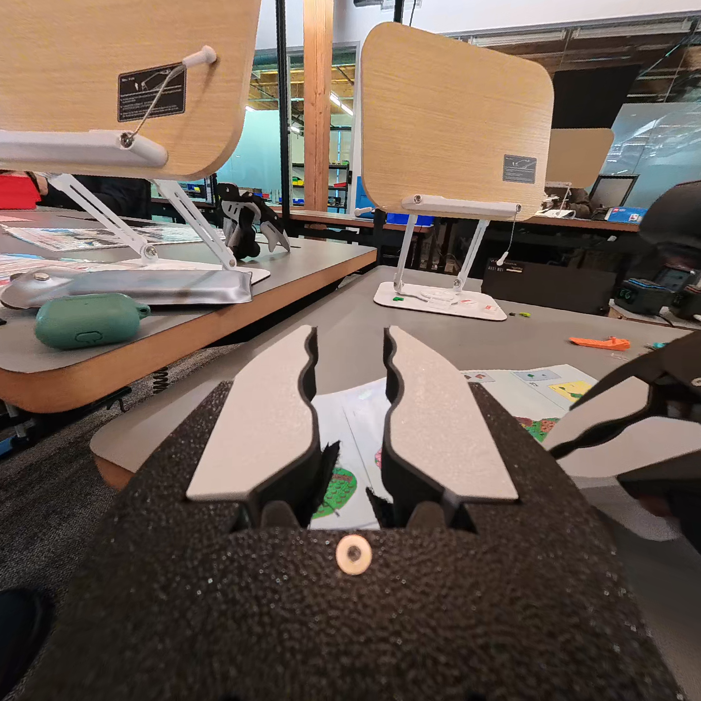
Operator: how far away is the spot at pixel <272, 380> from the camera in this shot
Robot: About 9.3 centimeters from the camera.
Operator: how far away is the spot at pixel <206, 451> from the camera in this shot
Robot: About 7.1 centimeters from the camera.
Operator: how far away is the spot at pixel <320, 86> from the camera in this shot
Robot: About 237.9 centimeters from the camera.
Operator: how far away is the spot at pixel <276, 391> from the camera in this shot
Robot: About 8.9 centimeters from the camera.
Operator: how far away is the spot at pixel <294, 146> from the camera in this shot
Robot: About 468.1 centimeters from the camera.
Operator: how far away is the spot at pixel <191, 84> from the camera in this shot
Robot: About 23.3 centimeters from the camera.
